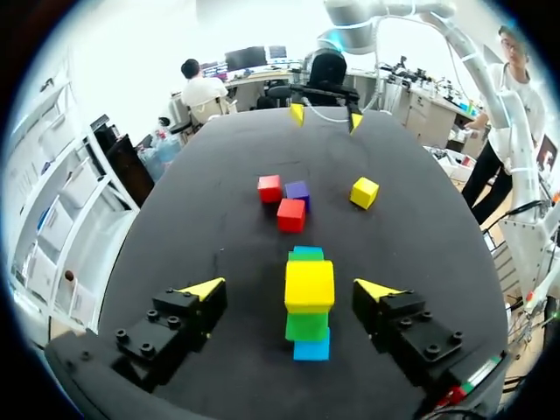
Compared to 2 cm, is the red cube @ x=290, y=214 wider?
yes

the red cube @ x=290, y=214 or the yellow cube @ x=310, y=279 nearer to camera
the yellow cube

